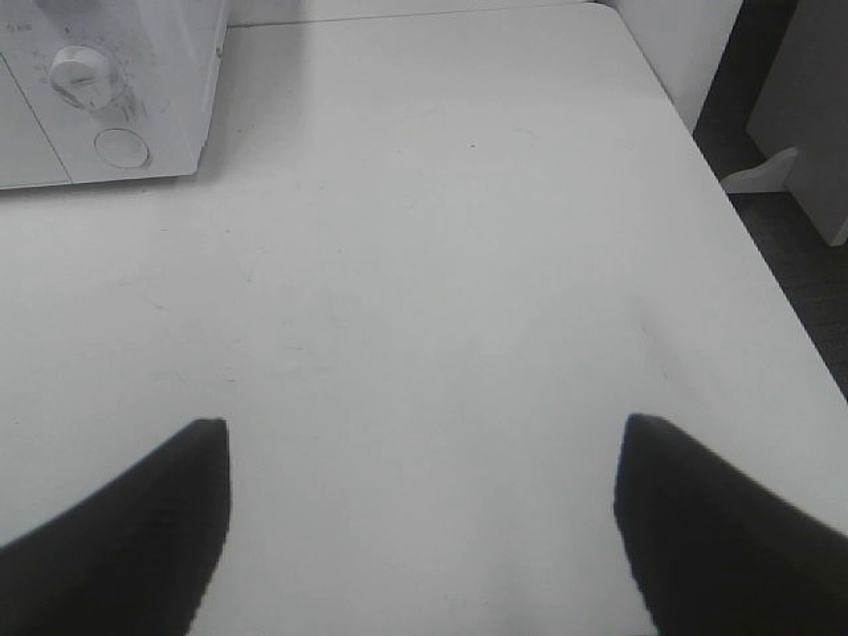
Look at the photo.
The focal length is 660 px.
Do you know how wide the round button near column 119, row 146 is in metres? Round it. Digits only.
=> 0.04
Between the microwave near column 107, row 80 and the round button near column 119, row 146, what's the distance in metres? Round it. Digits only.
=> 0.06
